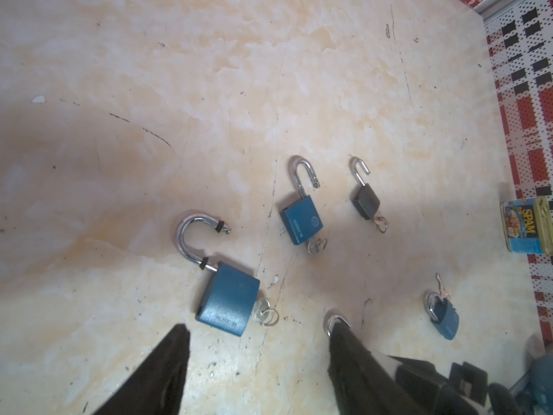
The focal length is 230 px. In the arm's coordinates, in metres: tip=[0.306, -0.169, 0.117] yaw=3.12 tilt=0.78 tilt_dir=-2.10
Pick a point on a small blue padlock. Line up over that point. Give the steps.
Small blue padlock: pixel (301, 219)
Where the gripper would land: (200, 300)
Error right in the picture ~ 0.092 m
Error up in the picture ~ 0.064 m
Picture right, in the arm's axes = (cos(yaw), sin(yaw)) = (cos(3.12), sin(3.12)) = (-1.000, 0.022)
Picture up, in the arm's axes = (-sin(yaw), cos(yaw)) = (-0.022, -1.000)
Move = error right * picture right + error up * picture up = 0.092 * (-1.000, 0.022) + 0.064 * (-0.022, -1.000) = (-0.093, -0.062) m
Target = tip + move = (0.306, -0.169) + (-0.093, -0.062) = (0.213, -0.231) m
Distance to move = sqrt((-0.093)**2 + (-0.062)**2) = 0.112 m
Lined up to begin with (within 0.02 m)? 0.112 >= 0.02, so no
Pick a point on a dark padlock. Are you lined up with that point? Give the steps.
Dark padlock: pixel (366, 202)
Where the gripper would land: (200, 300)
Error right in the picture ~ 0.186 m
Error up in the picture ~ 0.089 m
Picture right, in the arm's axes = (cos(yaw), sin(yaw)) = (cos(3.12), sin(3.12)) = (-1.000, 0.022)
Picture up, in the arm's axes = (-sin(yaw), cos(yaw)) = (-0.022, -1.000)
Move = error right * picture right + error up * picture up = 0.186 * (-1.000, 0.022) + 0.089 * (-0.022, -1.000) = (-0.188, -0.085) m
Target = tip + move = (0.306, -0.169) + (-0.188, -0.085) = (0.118, -0.254) m
Distance to move = sqrt((-0.188)**2 + (-0.085)**2) = 0.206 m
Lined up (within 0.02 m)? 0.206 >= 0.02, so no
